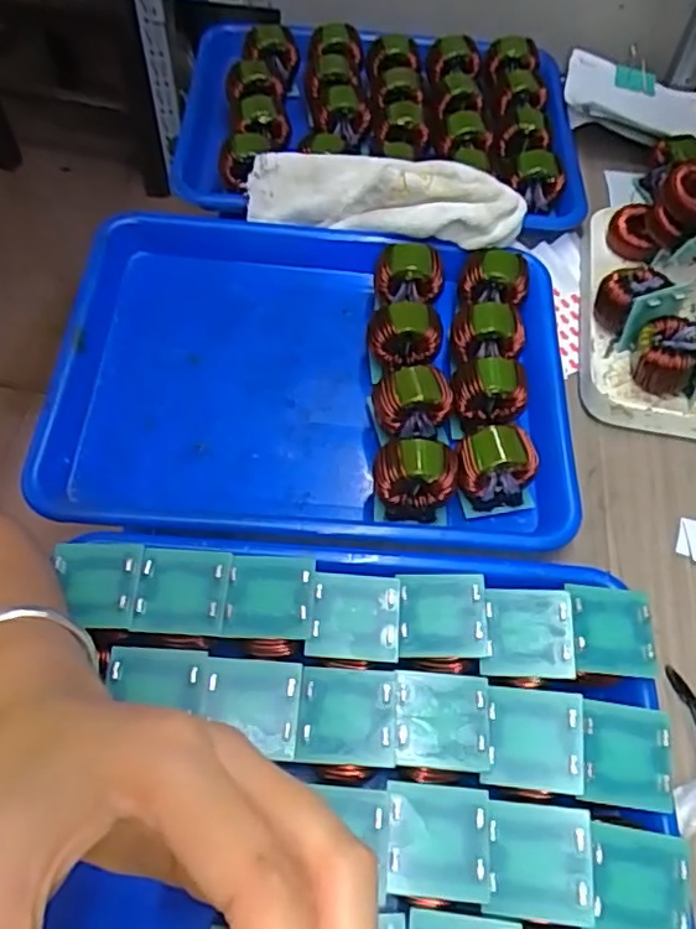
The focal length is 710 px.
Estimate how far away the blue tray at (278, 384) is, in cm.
47.6
